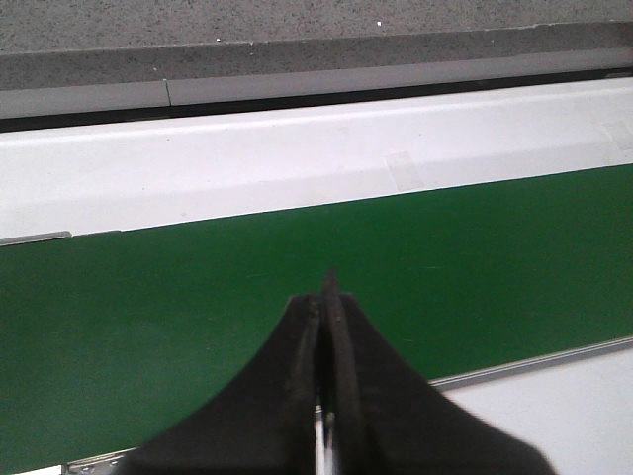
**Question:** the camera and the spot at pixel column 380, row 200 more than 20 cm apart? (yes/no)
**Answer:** yes

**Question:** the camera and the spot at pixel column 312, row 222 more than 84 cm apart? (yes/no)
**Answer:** no

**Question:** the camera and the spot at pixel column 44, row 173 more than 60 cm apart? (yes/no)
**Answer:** no

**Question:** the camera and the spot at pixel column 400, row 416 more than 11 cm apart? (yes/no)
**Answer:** no

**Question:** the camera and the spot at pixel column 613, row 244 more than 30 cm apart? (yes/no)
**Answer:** yes

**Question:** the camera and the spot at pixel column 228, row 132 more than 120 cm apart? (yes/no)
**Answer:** no

